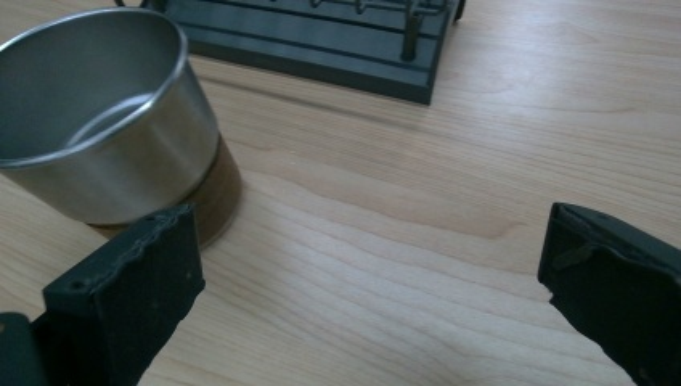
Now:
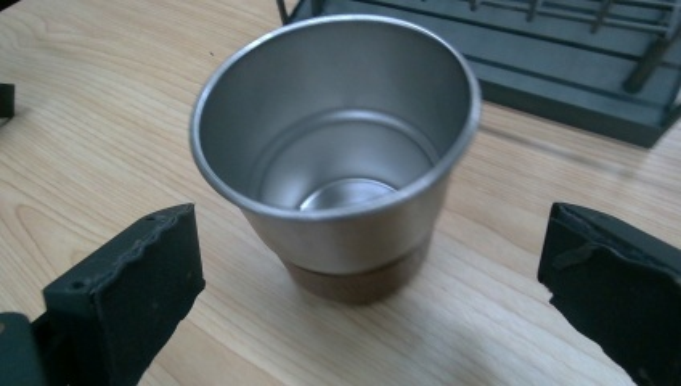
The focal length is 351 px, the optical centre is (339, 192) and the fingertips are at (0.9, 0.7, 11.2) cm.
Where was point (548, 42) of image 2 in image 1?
[331, 22]
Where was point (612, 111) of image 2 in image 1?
[395, 77]
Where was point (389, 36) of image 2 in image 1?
[146, 25]
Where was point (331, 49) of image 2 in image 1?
[106, 39]
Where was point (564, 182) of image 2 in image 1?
[361, 138]
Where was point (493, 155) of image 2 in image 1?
[308, 123]
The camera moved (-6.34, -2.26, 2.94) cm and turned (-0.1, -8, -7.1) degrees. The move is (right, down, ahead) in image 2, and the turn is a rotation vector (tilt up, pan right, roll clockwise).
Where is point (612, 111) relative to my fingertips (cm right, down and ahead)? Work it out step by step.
In image 1: (395, 77)
Lens distortion: small
With the camera's turn undone = (395, 77) rotated by (0.1, 8, 7.1) degrees = (461, 83)
Shift in x = 461 - 612 = -151 px
Pixels from centre = 461 - 339 = 122 px
Depth = (focal length × move right - pixels from centre × move ahead) / shift = (351 × (-6.34) - 122 × 2.94) / (-151) = (-2225.34 - 358.68) / (-151) = -2584.02 / (-151) = 17.1 cm
Right of the camera ≈ 13.5 cm
Down from the camera ≈ -4.0 cm
From the fingertips = (right, down, depth) - fingertips = (13.5, -4.0, 17.1) - (0.9, 0.7, 11.2) = (12.6, -4.7, 5.9) cm
Between the fingers? no
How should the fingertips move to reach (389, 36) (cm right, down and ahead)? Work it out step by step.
In image 1: (146, 25)
Lens distortion: small
With the camera's turn undone = (146, 25) rotated by (0.1, 8, 7.1) degrees = (226, 16)
Shift in x = 226 - 389 = -163 px
Pixels from centre = 226 - 339 = -113 px
Depth = (focal length × move right - pixels from centre × move ahead) / shift = (351 × (-6.34) - (-113) × 2.94) / (-163) = (-2225.34 - (-332.22)) / (-163) = -1893.12 / (-163) = 11.6 cm
Right of the camera = (x - centre x) × depth / focal length = (389 - 339) × 11.6 / 351 = 1.7 cm
Down from the camera = (y - centre y) × depth / focal length = (36 - 192) × 11.6 / 351 = -5.2 cm
From the fingertips = (right, down, depth) - fingertips = (1.7, -5.2, 11.6) - (0.9, 0.7, 11.2) = (0.8, -5.9, 0.4) cm
Between the fingers? no
